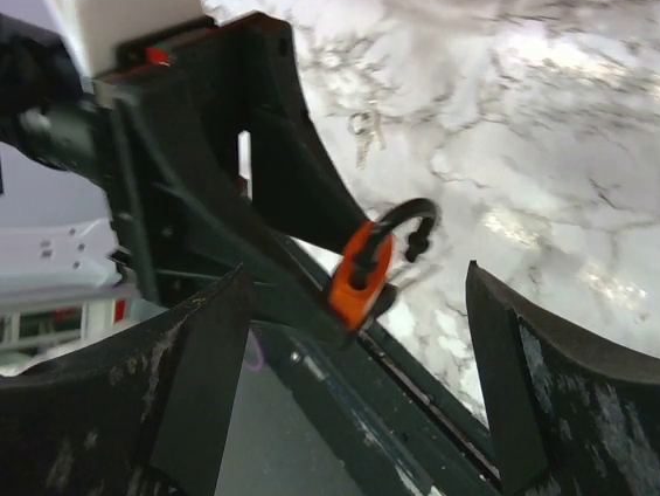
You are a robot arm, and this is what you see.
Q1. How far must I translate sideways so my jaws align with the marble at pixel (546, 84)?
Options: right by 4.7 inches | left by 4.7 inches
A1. right by 4.7 inches

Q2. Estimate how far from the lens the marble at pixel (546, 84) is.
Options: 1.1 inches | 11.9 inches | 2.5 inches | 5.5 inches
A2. 11.9 inches

